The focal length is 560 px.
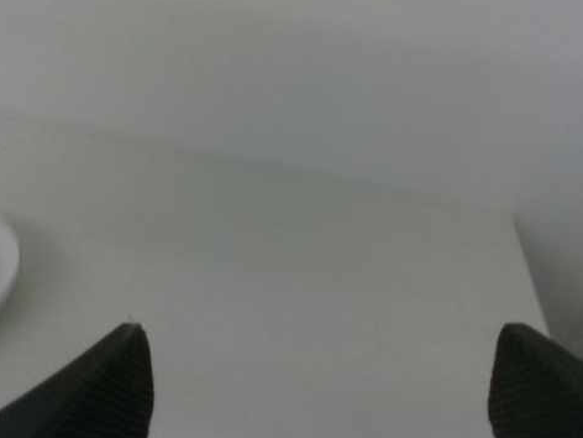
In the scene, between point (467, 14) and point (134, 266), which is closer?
point (134, 266)

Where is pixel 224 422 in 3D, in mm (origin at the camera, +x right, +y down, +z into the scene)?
(-45, 136, 373)

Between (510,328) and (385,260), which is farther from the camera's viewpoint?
(385,260)

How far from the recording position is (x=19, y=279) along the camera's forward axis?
0.445 metres

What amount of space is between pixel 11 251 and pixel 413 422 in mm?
340

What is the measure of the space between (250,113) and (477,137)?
24.8 cm

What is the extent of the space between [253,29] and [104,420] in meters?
0.521

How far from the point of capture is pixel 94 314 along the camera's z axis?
1.406 ft

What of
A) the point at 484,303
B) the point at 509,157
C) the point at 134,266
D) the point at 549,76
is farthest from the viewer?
the point at 509,157

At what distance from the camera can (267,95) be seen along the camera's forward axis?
23.74 inches

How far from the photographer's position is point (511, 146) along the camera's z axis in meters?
0.607

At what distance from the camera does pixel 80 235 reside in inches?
19.75

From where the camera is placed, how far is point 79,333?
1.349 feet

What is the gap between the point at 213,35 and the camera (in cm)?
57.1

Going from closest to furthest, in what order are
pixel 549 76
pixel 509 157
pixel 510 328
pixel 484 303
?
pixel 510 328 → pixel 484 303 → pixel 549 76 → pixel 509 157

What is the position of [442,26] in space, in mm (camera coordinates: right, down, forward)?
(146, -185, 543)

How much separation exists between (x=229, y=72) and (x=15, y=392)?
37.1cm

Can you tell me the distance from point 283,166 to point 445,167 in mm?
184

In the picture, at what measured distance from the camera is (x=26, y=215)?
20.16 inches

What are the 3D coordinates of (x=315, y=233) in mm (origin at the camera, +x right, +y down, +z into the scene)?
(24, 14, 564)

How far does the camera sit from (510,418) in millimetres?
111

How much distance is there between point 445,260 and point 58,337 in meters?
0.362

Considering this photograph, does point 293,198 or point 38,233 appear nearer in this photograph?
point 38,233
